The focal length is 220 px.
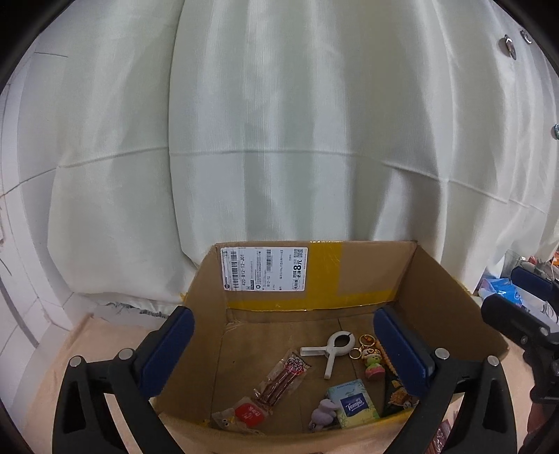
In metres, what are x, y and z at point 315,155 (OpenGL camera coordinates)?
(0.044, 0.122, -0.276)

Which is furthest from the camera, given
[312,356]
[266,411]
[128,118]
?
[312,356]

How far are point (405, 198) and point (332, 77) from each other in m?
0.197

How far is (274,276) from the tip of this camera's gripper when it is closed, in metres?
0.196

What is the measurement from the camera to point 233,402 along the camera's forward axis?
0.232 m

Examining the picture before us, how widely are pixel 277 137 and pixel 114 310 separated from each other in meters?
0.480

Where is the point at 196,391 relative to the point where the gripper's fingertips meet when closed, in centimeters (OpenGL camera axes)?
(-10.0, -13.6, -6.1)

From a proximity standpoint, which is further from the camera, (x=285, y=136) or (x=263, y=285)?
(x=263, y=285)

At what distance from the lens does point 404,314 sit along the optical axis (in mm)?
338

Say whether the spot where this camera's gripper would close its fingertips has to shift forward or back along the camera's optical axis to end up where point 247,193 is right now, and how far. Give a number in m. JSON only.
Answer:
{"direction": "forward", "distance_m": 0.138}

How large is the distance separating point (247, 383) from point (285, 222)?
0.245 meters

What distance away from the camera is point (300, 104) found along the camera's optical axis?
232mm

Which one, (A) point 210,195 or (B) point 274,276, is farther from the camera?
(B) point 274,276

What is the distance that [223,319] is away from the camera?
32.3cm

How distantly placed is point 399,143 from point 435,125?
0.065 metres

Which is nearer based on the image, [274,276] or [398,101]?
[398,101]

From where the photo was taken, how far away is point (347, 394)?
225 mm

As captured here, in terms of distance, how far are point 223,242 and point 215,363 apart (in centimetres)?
18.4

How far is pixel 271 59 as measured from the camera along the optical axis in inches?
7.54

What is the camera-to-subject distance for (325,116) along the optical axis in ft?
0.817

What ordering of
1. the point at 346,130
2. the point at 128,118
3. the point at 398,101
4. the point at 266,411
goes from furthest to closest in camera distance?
1. the point at 346,130
2. the point at 266,411
3. the point at 398,101
4. the point at 128,118

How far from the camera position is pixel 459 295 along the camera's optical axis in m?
0.213

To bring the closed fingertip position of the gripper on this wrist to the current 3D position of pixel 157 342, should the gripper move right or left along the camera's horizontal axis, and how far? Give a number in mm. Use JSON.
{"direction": "left", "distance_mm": 50}

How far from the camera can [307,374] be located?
0.916 ft

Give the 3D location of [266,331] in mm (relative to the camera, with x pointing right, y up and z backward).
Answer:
(-29, -153, -352)

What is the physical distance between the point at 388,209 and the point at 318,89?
196 millimetres

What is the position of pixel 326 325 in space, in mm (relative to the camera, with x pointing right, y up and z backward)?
(78, -149, -366)
